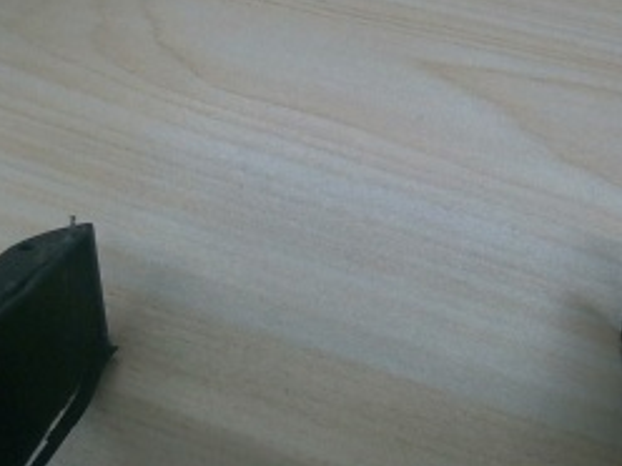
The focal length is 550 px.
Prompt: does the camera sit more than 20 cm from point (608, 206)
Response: No

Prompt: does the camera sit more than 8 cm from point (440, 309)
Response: Yes

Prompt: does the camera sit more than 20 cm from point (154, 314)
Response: No

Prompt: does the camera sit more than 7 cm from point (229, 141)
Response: Yes

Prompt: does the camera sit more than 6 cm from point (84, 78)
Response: Yes

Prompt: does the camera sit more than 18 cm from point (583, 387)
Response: No

